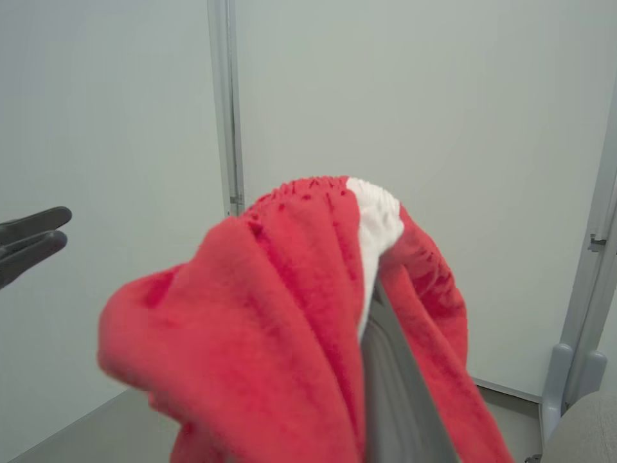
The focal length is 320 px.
From this vantage point, how far off is the spot at (614, 171), in cm?
Somewhere near 55.9 cm.
Based on this photo, what's the distance between the spot at (489, 317) and the spot at (128, 444), in cm?
They're about 91.3 cm apart.
How far is the spot at (443, 209) located from the spot at (614, 171), in cm?
Straight line: 33.9 cm.
Find the depth of the spot at (516, 281). I need it in cm.
69.3 cm or so.
Camera-to-spot at (472, 217) range, in cm?
Close to 71.5 cm.
Estimate depth: the spot at (312, 51). I need it in cm.
83.3 cm or so.
Find the depth of the spot at (128, 444). I need it in cm.
About 74.6 cm from the camera.
